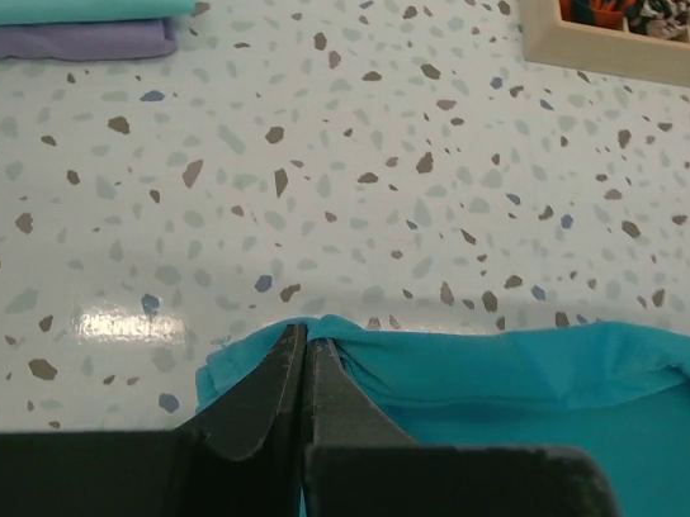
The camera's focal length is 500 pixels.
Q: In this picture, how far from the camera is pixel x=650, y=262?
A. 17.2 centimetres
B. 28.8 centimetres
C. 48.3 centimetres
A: C
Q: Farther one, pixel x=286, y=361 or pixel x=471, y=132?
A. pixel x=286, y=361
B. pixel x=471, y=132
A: B
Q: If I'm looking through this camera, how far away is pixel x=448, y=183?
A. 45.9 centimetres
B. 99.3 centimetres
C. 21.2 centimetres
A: A
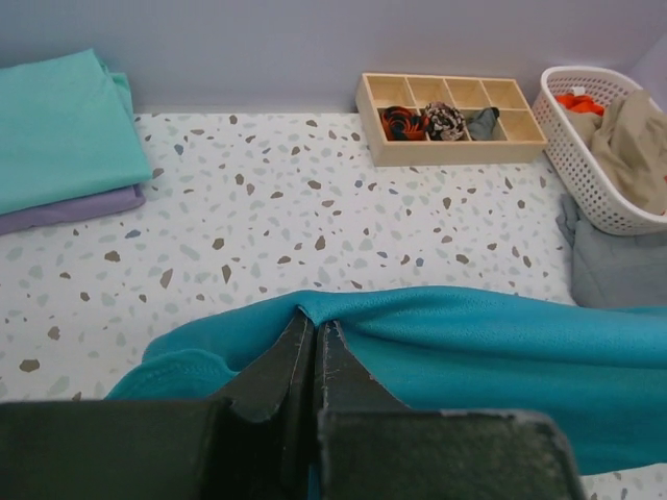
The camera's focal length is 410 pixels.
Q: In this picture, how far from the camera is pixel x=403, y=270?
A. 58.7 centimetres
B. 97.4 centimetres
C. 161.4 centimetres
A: A
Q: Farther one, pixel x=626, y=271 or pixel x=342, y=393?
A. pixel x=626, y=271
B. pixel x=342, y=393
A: A
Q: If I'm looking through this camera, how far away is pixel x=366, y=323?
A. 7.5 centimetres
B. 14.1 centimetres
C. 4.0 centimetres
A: B
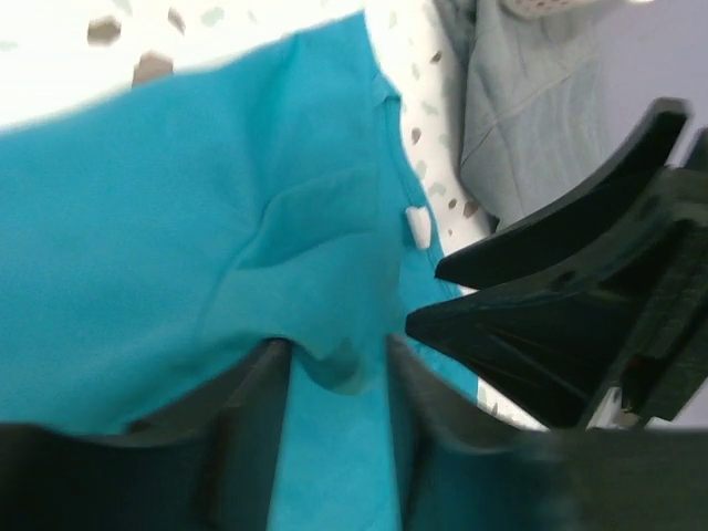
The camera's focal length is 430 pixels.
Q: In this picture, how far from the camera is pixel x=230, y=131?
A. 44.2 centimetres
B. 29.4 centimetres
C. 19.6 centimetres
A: C
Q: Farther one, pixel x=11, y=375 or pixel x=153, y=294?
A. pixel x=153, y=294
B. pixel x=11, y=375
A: A
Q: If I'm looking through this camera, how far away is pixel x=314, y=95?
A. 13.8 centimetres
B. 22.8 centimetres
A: B
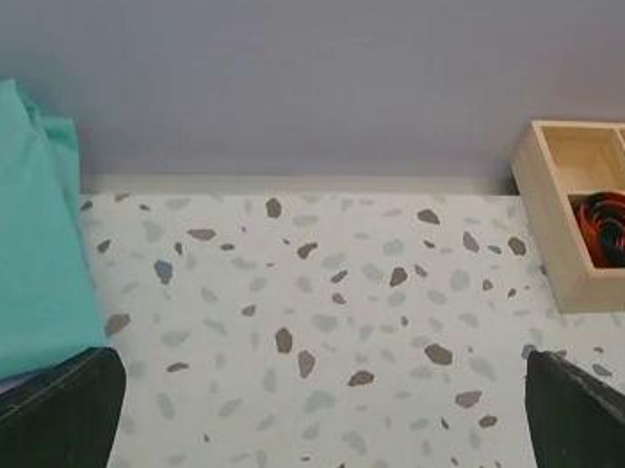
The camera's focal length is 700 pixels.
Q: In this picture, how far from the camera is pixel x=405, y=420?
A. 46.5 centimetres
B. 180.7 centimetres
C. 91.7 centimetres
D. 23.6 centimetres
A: A
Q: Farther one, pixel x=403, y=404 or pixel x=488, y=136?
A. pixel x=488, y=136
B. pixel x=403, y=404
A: A
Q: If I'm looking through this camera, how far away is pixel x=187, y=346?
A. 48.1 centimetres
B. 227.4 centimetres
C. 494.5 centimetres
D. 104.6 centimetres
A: A
